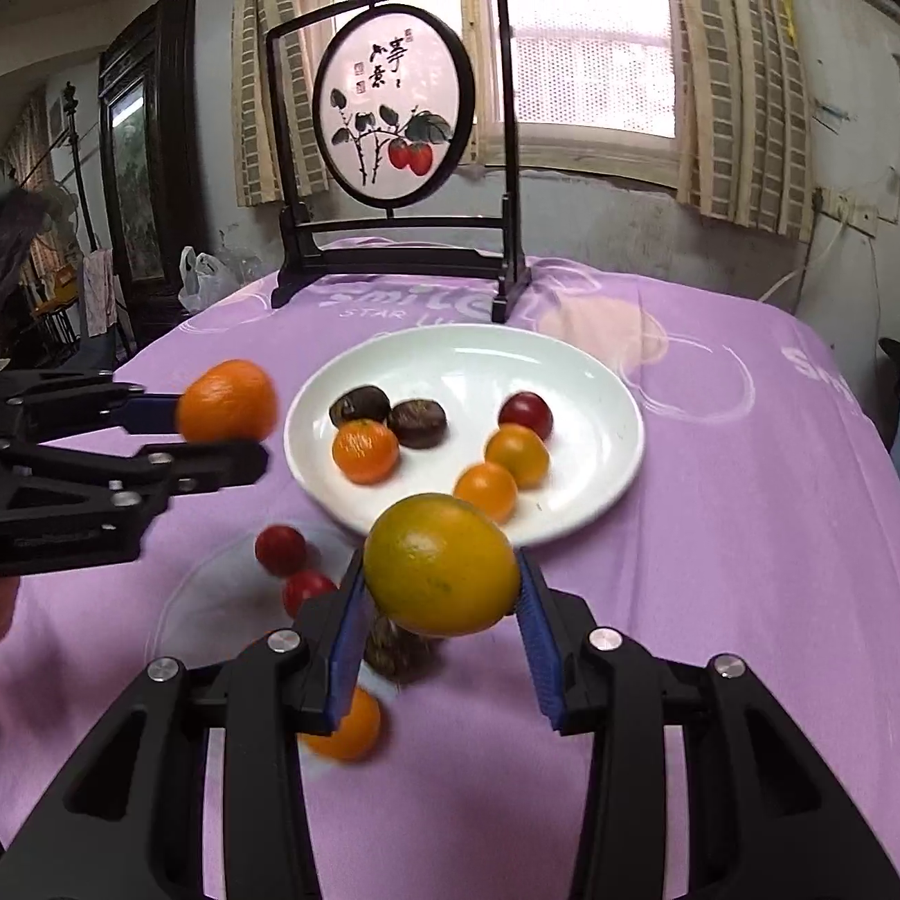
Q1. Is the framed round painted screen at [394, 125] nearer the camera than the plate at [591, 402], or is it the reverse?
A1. The plate.

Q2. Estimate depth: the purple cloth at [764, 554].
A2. 20.9 cm.

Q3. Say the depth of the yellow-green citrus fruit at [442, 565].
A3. 9.7 cm.

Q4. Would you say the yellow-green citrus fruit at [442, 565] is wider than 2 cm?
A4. Yes.

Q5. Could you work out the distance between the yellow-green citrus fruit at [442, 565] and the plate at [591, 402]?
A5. 26.2 cm.

